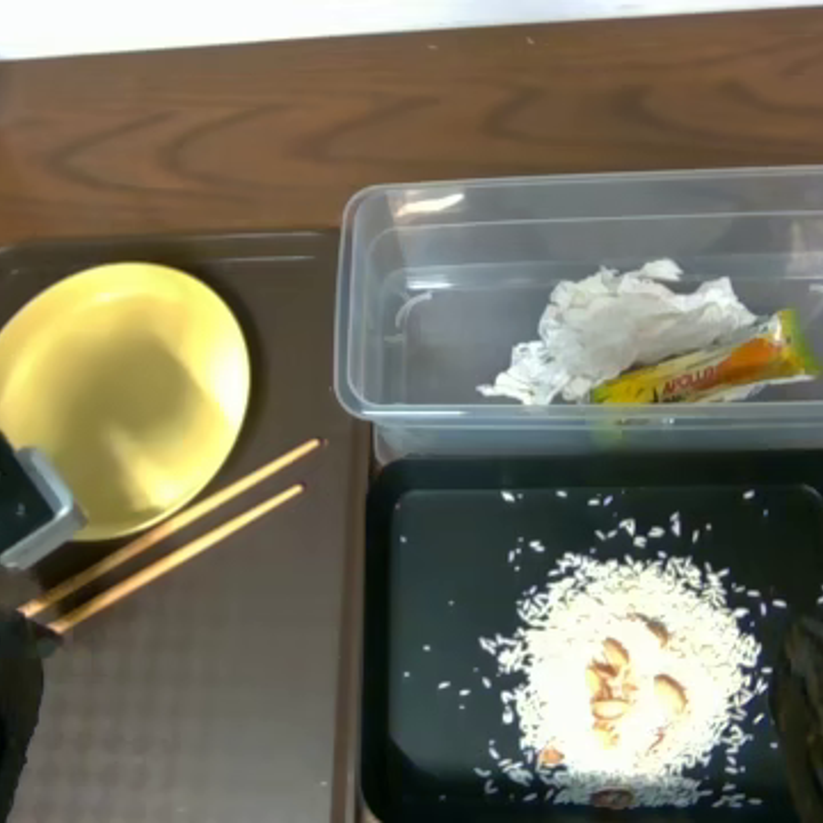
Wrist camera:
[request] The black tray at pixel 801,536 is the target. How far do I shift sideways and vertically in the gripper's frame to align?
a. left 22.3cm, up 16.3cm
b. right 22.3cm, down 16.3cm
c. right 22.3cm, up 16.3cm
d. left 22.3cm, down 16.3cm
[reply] b
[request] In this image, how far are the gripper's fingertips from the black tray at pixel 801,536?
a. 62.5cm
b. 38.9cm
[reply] b
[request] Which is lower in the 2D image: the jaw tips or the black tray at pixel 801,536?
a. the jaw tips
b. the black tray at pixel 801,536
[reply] a
